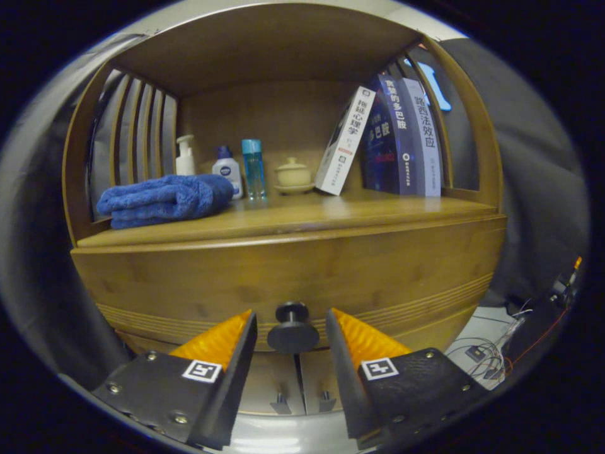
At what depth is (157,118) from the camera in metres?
0.316

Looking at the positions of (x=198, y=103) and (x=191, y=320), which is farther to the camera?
(x=198, y=103)

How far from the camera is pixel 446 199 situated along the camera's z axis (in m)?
0.239

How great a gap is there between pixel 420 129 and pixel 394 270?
0.856 ft

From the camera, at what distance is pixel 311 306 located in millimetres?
158

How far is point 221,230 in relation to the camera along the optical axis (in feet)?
0.501

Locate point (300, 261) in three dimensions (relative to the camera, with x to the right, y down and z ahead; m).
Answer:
(-0.002, 0.030, 0.150)

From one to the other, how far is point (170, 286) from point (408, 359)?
18.3 cm

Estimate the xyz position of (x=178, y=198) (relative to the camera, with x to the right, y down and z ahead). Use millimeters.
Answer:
(-136, -37, 196)

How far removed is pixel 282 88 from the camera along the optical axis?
0.424 metres

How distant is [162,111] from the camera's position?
32.8cm

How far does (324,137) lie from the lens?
464 millimetres

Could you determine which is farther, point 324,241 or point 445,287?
point 445,287

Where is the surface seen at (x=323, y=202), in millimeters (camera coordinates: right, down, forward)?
(26, -35, 255)

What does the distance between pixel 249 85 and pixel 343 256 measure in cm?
55.9

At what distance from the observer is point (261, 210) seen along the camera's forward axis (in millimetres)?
233

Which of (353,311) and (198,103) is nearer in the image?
(353,311)

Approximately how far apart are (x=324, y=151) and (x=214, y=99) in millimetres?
347

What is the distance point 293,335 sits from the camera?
11.7cm

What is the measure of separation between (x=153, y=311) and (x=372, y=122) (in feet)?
1.584

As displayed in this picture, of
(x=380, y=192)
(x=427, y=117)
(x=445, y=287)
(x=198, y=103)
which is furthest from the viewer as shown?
(x=198, y=103)

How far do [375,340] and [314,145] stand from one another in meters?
0.479

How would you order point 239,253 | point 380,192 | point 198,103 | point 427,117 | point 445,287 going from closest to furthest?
point 239,253, point 445,287, point 427,117, point 380,192, point 198,103
